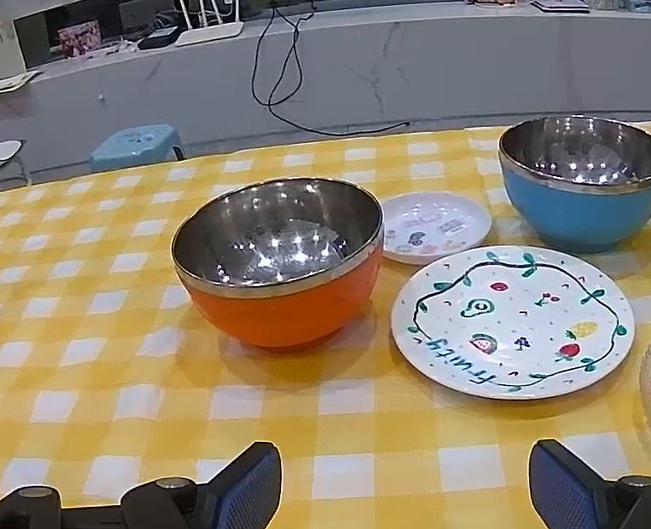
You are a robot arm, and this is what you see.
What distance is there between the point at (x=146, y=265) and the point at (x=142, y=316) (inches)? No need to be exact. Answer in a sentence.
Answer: That's roughly 3 in.
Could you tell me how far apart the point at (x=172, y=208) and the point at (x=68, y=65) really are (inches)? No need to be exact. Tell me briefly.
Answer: ~60 in
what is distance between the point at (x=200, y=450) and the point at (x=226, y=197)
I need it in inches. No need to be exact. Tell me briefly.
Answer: Somewhere around 6 in.
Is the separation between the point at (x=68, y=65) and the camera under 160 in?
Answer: Yep.
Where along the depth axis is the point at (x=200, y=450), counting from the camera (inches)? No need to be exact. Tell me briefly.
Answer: Roughly 12 in from the viewpoint.
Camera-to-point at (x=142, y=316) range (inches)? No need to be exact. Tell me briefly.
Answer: Close to 17 in.
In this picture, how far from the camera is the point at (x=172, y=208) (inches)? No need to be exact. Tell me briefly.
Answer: Roughly 22 in.
